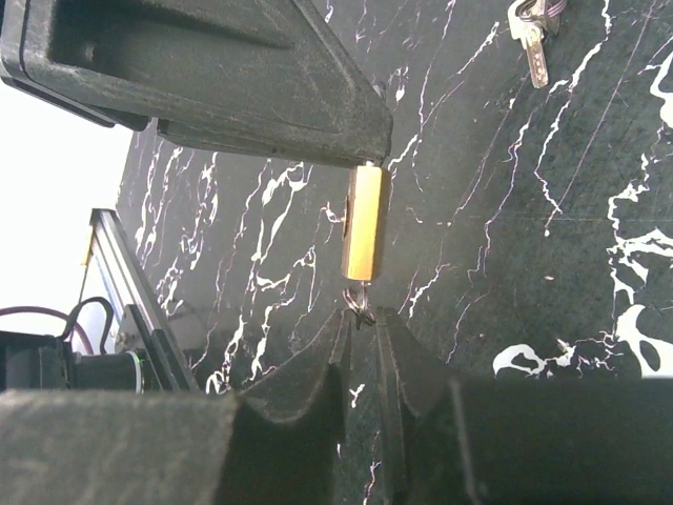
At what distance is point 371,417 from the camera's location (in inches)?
9.36

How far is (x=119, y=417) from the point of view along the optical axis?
0.111ft

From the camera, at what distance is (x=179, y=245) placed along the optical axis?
0.456 m

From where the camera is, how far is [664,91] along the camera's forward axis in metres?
0.146

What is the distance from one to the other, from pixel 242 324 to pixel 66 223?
0.472 m

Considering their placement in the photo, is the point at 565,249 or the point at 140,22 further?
the point at 565,249

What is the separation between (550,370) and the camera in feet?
0.551

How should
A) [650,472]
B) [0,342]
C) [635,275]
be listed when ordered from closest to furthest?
[650,472] < [635,275] < [0,342]

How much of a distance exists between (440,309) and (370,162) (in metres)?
0.109

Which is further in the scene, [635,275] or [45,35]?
[635,275]

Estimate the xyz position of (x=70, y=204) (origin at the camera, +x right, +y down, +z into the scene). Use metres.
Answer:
(-0.377, -0.068, 0.675)

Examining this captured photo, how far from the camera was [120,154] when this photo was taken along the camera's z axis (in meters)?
0.644

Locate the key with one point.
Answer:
(358,304)

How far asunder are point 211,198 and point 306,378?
343 mm

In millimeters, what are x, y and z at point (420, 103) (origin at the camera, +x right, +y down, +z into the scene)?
(43, -76, 230)

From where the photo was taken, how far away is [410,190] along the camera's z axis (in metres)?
0.230

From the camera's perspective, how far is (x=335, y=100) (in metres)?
0.118

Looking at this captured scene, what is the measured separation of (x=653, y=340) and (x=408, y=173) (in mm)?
133
